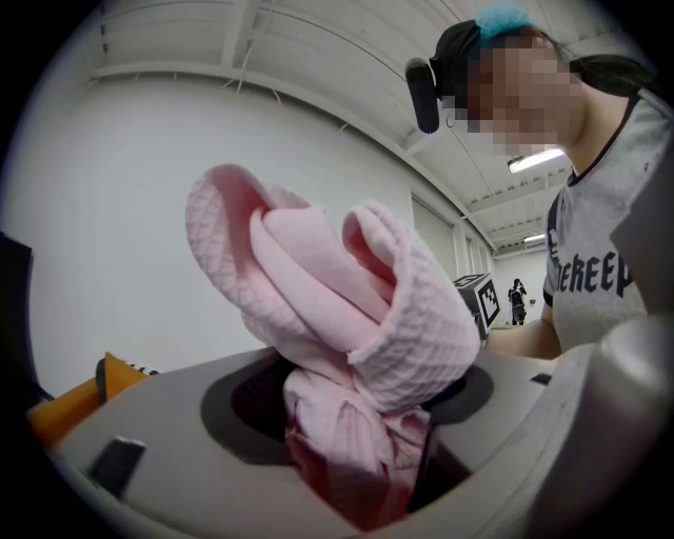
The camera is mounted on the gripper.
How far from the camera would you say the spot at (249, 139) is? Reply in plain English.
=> I'd estimate 0.86m.
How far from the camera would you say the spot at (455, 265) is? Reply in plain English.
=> I'd estimate 2.44m.
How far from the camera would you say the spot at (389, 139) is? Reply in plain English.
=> I'd estimate 1.35m.
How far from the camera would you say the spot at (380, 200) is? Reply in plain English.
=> I'd estimate 1.38m.
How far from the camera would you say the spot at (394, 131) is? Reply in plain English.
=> I'd estimate 1.41m.
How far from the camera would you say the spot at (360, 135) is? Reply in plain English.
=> I'd estimate 1.45m.
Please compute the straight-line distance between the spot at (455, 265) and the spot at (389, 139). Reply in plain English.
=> 2.25m
